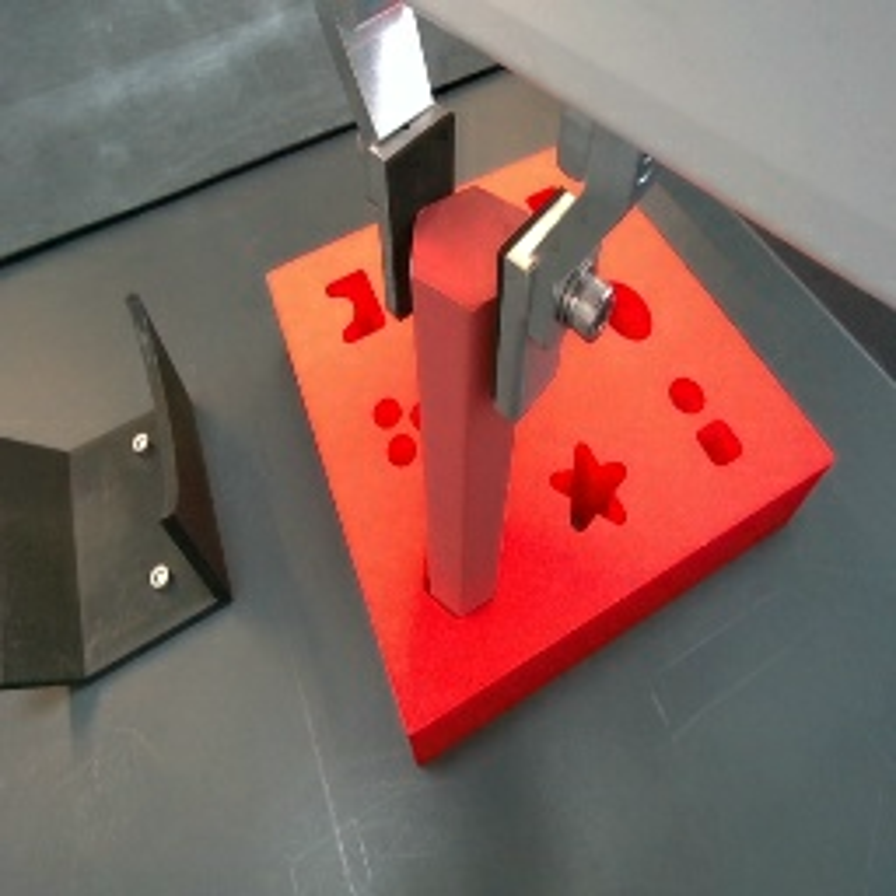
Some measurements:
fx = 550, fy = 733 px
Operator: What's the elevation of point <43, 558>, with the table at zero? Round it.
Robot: 2 centimetres
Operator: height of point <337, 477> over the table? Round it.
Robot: 5 centimetres
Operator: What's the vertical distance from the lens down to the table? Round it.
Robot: 28 centimetres
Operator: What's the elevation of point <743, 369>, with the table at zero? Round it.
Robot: 5 centimetres
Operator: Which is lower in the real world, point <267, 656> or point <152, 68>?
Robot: point <267, 656>
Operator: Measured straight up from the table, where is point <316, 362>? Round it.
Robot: 5 centimetres
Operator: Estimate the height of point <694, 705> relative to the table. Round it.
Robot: 0 centimetres
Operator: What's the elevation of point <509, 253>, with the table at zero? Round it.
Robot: 20 centimetres
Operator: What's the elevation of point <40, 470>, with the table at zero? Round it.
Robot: 2 centimetres
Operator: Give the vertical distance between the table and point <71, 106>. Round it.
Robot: 5 centimetres
